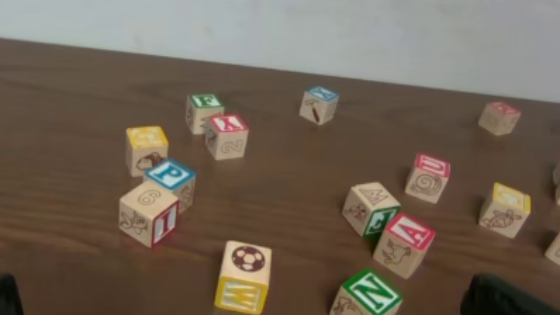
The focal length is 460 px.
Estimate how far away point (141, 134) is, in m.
0.385
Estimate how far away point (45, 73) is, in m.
0.518
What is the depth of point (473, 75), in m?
0.653
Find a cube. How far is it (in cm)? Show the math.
Location: (242, 287)
Opposite edges: (238, 310), (251, 244)
Size in pixels = sqrt((251 - 238)**2 + (310 - 244)**2) = 67 px
Physical size ~ 4.1 cm
Distance from the camera = focal length * physical size / size in pixels = 460 * 4.1 / 67 = 28.1 cm
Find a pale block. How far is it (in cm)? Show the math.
Location: (405, 242)
Opposite edges: (389, 268), (417, 221)
Size in pixels = sqrt((417 - 389)**2 + (268 - 221)**2) = 55 px
Physical size ~ 4.0 cm
Distance from the camera = focal length * physical size / size in pixels = 460 * 4.0 / 55 = 33.5 cm
